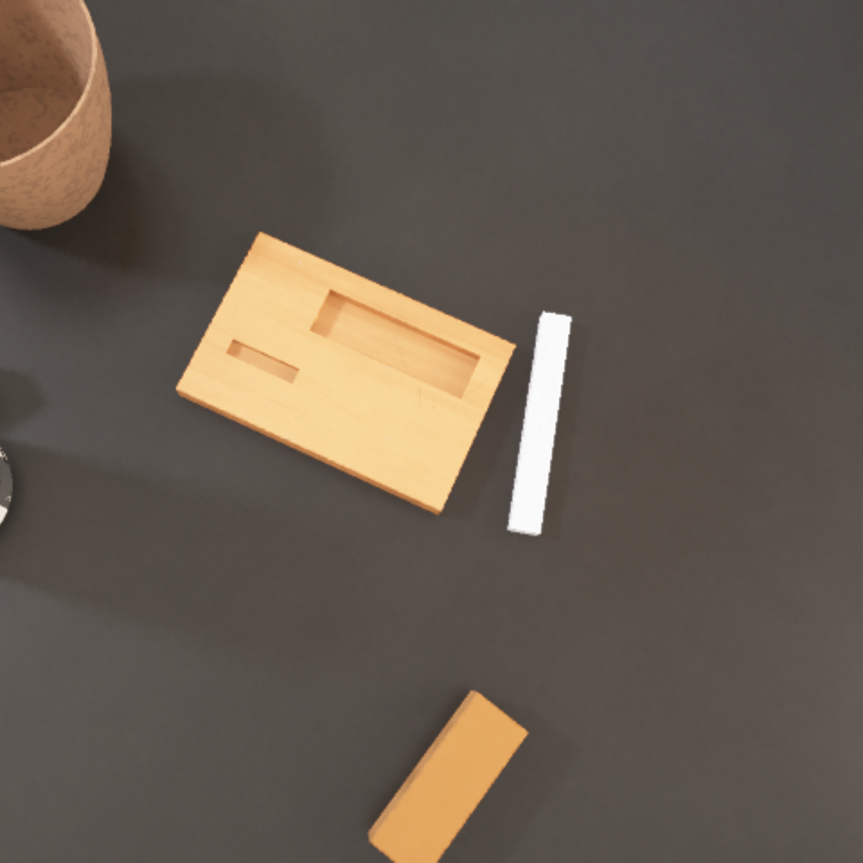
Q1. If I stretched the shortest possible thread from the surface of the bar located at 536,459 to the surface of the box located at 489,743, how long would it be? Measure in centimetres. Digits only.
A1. 6.5

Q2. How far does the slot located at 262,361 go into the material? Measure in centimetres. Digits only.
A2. 0.4

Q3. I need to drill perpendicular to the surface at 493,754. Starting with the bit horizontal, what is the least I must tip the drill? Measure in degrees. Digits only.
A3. 90

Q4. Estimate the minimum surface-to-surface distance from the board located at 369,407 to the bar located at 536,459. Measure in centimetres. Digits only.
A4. 1.0

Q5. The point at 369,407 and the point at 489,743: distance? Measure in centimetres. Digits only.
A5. 13.8

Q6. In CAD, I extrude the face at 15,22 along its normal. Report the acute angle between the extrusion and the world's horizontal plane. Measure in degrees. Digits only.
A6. 10

